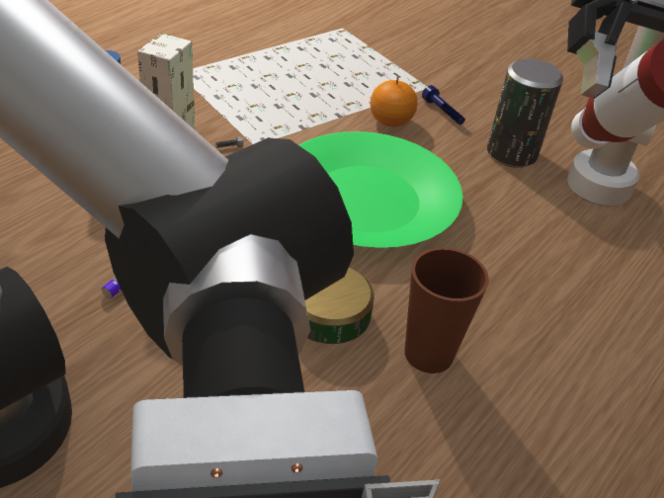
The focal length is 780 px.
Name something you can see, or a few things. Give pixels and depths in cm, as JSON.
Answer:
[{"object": "plate", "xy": [388, 187], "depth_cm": 95.0}, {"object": "can", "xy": [524, 112], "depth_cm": 95.2}, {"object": "bolt", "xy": [442, 104], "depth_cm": 108.1}]

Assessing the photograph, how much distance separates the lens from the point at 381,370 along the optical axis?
74.3 cm

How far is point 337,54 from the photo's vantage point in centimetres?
119.2

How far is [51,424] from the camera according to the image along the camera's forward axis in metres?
0.625

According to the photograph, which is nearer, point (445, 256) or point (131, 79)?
point (131, 79)

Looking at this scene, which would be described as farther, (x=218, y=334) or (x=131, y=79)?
(x=131, y=79)

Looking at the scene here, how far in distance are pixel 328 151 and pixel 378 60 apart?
27.8 centimetres

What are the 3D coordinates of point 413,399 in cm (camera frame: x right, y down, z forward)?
(7.4, 13.8, 72.1)

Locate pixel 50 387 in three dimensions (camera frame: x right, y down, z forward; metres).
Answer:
(-0.237, 0.117, 0.650)

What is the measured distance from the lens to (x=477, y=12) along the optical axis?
1342mm

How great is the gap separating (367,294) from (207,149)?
0.355 m

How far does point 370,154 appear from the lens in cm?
98.6

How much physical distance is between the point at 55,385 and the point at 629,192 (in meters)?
0.690

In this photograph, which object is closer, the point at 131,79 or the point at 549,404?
the point at 131,79

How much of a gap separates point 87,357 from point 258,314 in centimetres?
39.2

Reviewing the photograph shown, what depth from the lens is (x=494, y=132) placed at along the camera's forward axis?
0.999 m

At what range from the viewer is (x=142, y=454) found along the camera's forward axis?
0.319 meters

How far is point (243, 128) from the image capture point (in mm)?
1023
